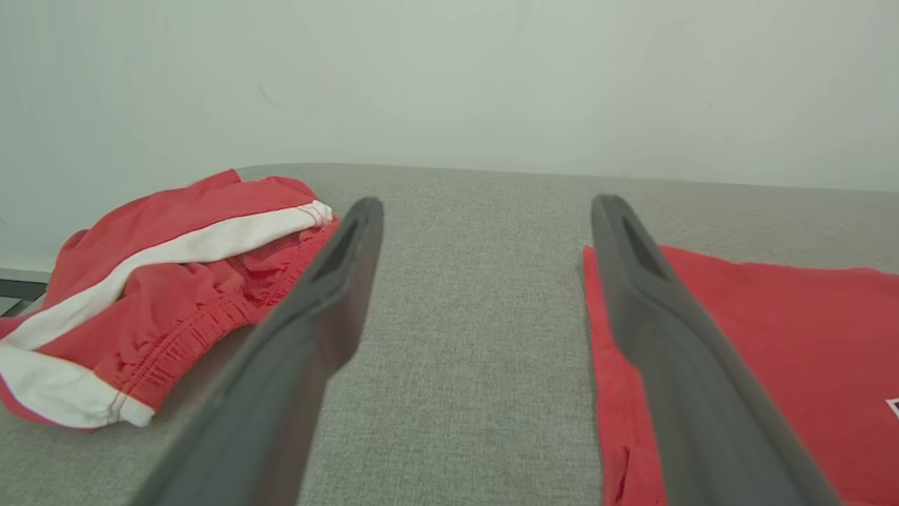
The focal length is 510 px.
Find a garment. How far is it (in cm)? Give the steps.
Location: (192, 258)
Edge pixels: (17, 413), (276, 178)
Size in pixels = √((276 - 17)² + (413 - 178)²) = 350 px
Physical size ≈ 21.3 cm
Distance from the camera = focal length × physical size / size in pixels = 510 × 21.3 / 350 = 31.0 cm
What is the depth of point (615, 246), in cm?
9.1
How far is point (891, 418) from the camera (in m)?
0.234
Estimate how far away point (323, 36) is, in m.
0.599
